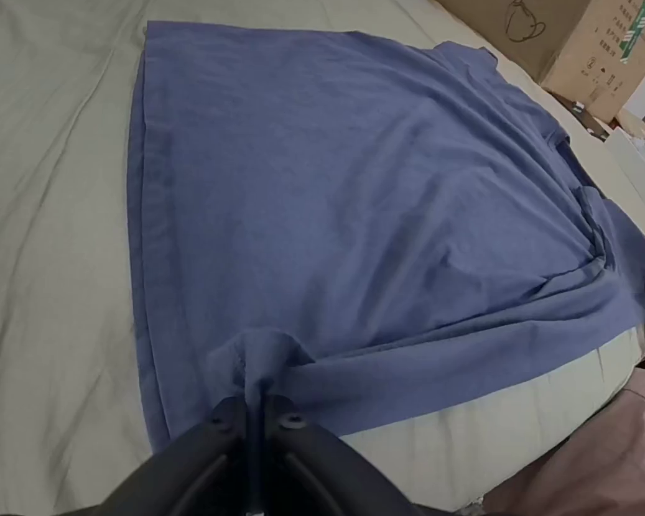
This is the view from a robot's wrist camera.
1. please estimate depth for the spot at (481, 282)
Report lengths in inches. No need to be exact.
~9 inches
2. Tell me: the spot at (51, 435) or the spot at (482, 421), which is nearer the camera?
The spot at (51, 435)
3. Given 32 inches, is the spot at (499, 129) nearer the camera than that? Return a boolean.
True
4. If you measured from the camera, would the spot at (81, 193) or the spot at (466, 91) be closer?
The spot at (81, 193)
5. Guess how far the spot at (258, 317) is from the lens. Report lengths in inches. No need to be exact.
~7 inches
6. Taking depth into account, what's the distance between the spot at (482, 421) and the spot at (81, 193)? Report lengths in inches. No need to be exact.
~12 inches
